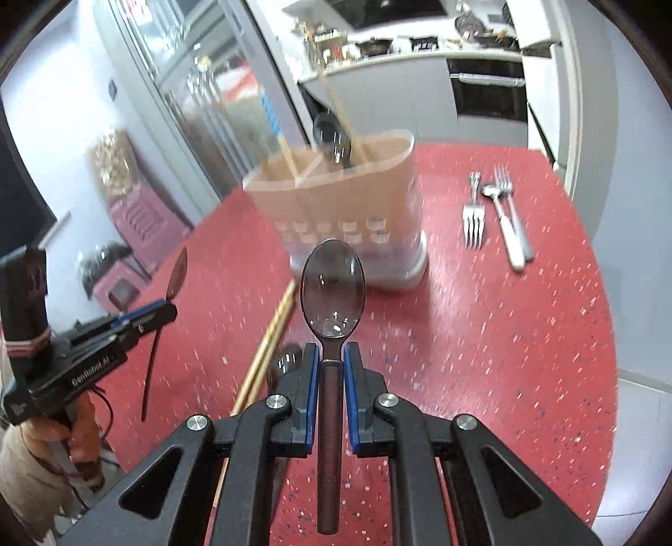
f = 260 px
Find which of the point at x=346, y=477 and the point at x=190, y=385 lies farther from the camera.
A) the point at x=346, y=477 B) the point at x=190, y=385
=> B) the point at x=190, y=385
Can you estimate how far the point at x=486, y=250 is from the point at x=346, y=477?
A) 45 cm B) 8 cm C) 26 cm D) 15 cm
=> C) 26 cm
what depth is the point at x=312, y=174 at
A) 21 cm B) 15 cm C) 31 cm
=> A) 21 cm
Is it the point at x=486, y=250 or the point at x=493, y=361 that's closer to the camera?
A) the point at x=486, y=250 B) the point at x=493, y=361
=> B) the point at x=493, y=361
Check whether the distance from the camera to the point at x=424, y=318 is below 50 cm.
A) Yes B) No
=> A) Yes
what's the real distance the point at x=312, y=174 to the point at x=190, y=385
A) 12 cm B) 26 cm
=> B) 26 cm
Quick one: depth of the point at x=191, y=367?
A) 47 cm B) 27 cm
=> B) 27 cm
